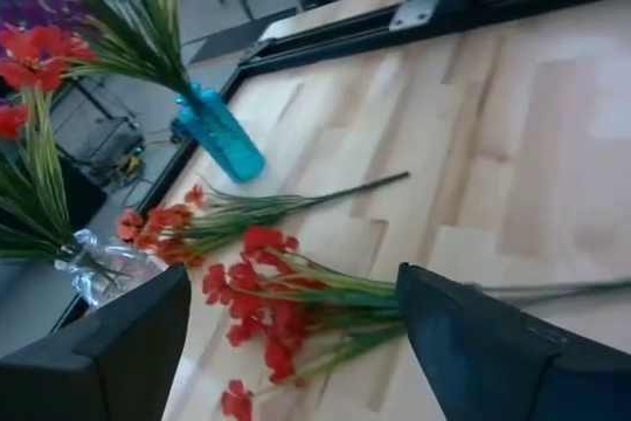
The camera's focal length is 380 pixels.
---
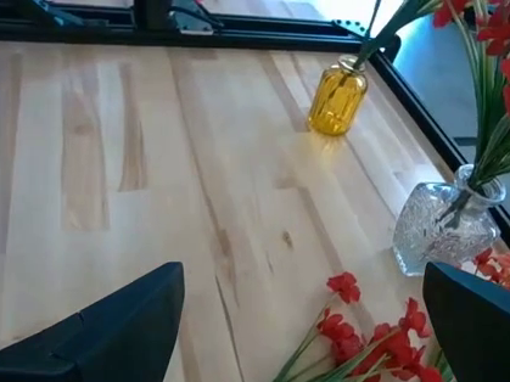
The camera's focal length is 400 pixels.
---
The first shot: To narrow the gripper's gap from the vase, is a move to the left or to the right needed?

left

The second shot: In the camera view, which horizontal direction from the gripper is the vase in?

right

